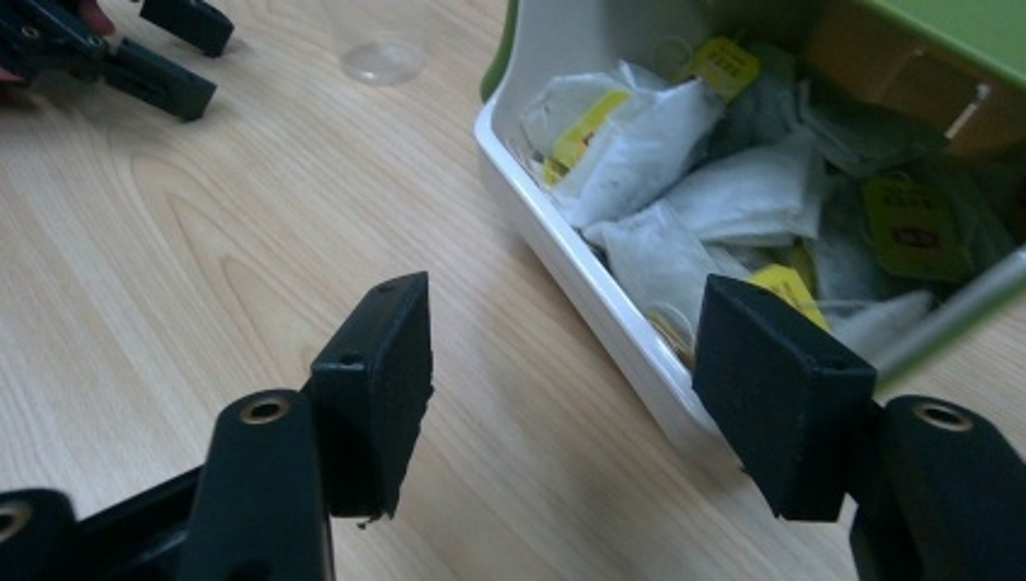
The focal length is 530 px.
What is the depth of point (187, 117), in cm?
26.1
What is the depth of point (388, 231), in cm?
22.6
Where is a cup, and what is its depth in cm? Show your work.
Location: (378, 27)
Edges: (337, 42), (424, 42)
Apparent size = 424 − 337 = 87 px
Actual size ≈ 4.5 cm
Distance = focal length × actual size / apparent size = 530 × 4.5 / 87 = 27.4 cm
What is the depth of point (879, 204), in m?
0.155
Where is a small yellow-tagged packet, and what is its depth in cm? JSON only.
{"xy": [913, 223], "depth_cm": 15.3}
